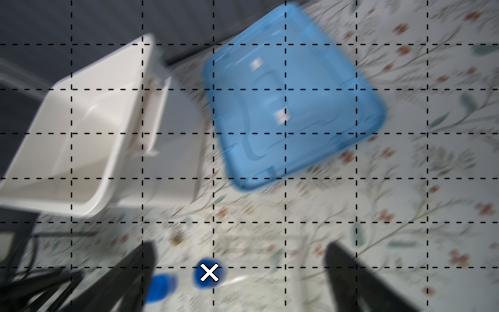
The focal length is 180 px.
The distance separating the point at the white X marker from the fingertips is 1.4 inches.
